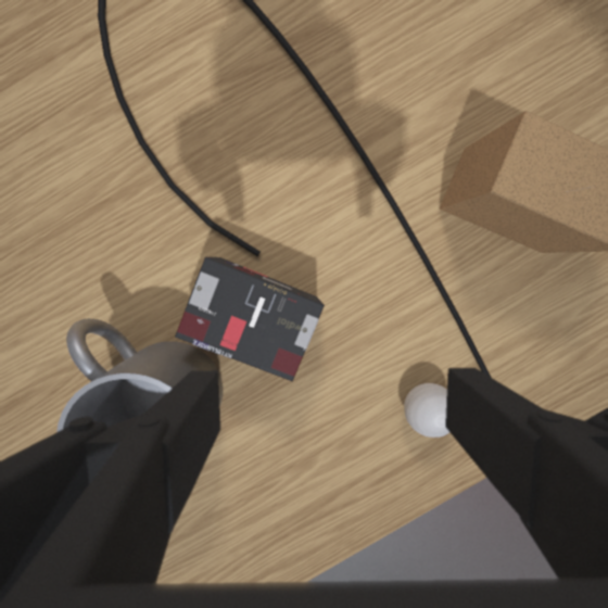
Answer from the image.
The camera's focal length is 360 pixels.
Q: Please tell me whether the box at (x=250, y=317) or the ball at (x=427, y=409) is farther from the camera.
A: The ball.
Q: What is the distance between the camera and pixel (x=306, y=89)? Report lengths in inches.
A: 10.3 inches.
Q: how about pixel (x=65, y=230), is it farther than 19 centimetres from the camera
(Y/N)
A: Y.
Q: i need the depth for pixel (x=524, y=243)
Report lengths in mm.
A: 279 millimetres.
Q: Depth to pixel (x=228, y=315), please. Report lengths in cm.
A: 22.5 centimetres.
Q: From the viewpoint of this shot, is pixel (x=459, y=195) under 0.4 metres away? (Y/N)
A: Y.
